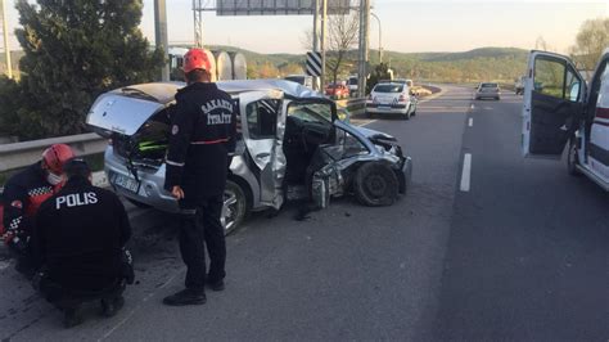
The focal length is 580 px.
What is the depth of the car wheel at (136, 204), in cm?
638.7
